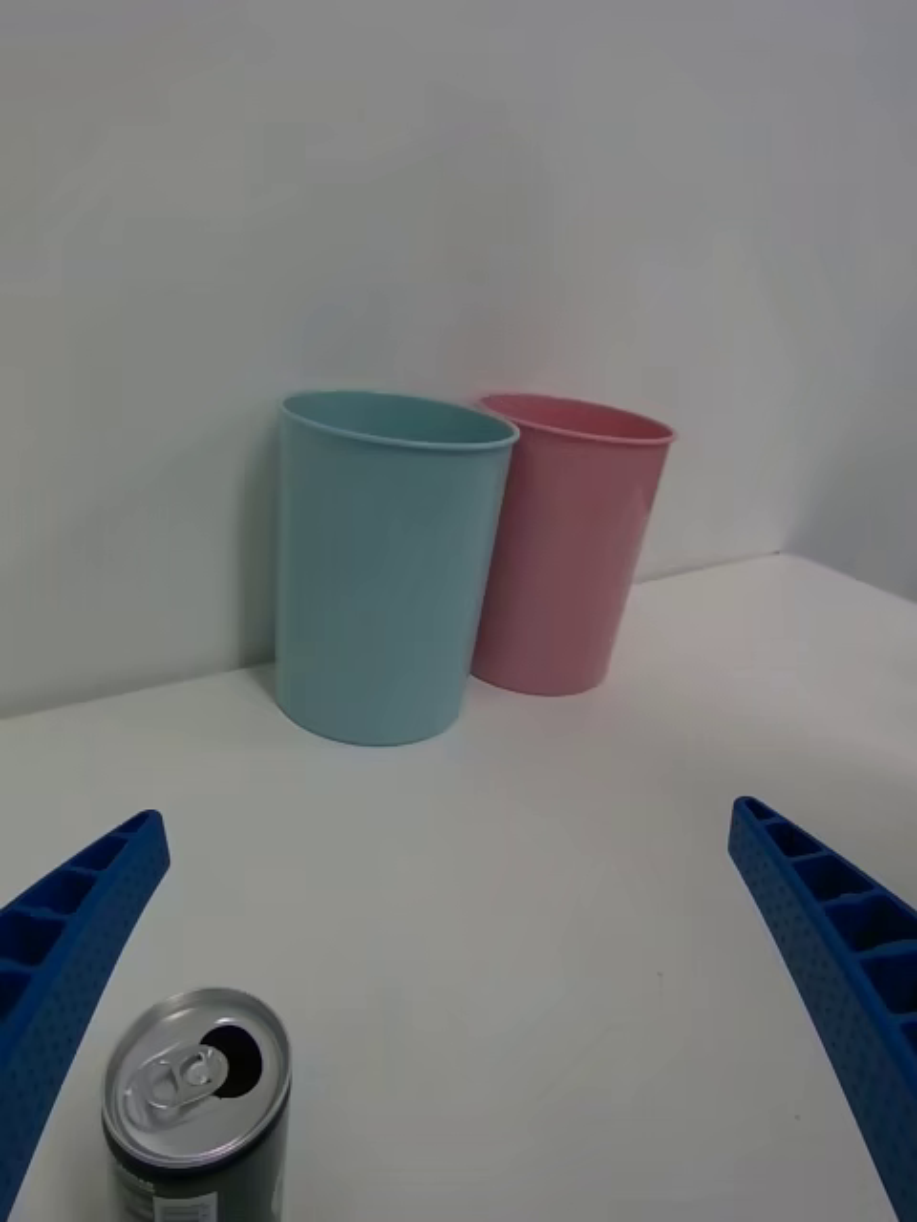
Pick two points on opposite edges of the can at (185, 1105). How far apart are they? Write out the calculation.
True span ~ 5.0 cm
Edge pixels: (104, 1105), (289, 1105)
Span in the image = 289 - 104 = 185 px
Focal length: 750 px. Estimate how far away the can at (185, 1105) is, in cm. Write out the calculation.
Distance from the camera = focal length * true span / span in the image = 750 * 5.0 / 185 = 20.3 cm
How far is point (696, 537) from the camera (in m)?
0.924
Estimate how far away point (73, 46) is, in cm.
39.7
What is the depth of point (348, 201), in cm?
51.1
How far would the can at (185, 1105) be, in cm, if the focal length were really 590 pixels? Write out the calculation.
Distance from the camera = focal length * true span / span in the image = 590 * 5.0 / 185 = 15.9 cm
